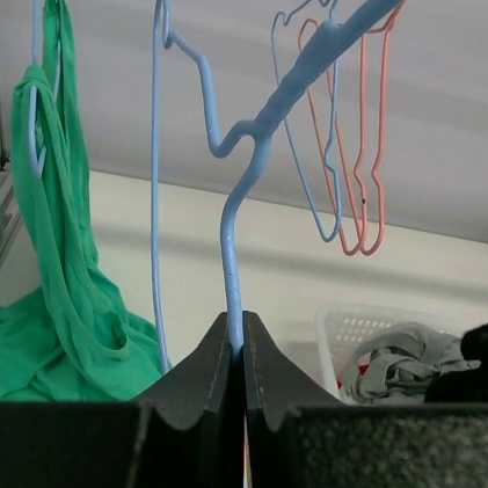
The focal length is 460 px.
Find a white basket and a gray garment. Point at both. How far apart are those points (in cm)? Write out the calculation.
White basket: at (346, 326), depth ≈ 59.8 cm
Gray garment: at (412, 352), depth ≈ 54.1 cm
Gap in the image plane ≈ 7.1 cm
Depth gap = 59.8 - 54.1 = 5.7 cm
Distance = √(gap in the image plane² + depth gap²) = √(7.1² + 5.7²) = 9.1 cm
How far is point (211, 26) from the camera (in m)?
0.716
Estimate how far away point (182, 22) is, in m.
0.709
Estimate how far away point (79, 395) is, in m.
0.470
